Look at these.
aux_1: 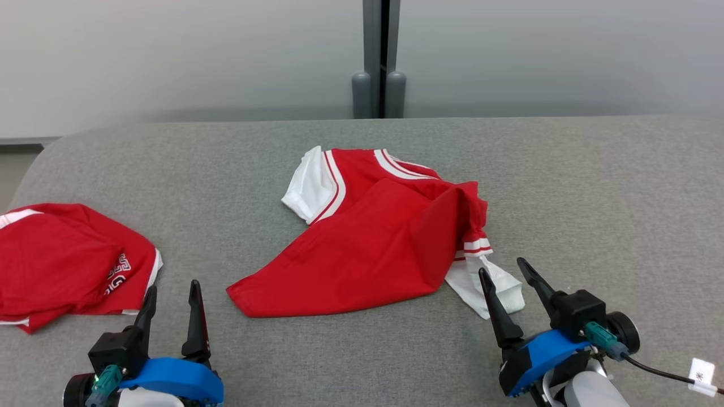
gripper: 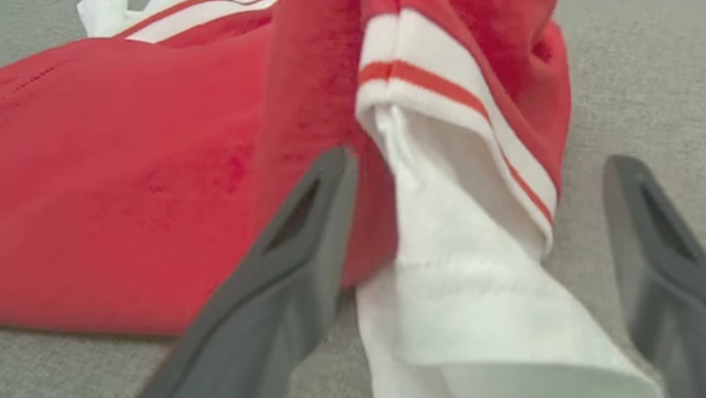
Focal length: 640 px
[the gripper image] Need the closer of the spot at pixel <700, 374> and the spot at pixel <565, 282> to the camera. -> the spot at pixel <700, 374>
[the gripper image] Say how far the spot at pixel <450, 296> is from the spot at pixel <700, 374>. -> 4.8 cm
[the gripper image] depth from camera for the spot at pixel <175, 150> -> 22.6 cm
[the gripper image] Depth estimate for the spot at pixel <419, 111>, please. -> 11.4 cm
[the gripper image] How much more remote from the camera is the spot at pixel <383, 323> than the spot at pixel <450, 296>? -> 6.9 cm
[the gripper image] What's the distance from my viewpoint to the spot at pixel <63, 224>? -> 21.7 cm
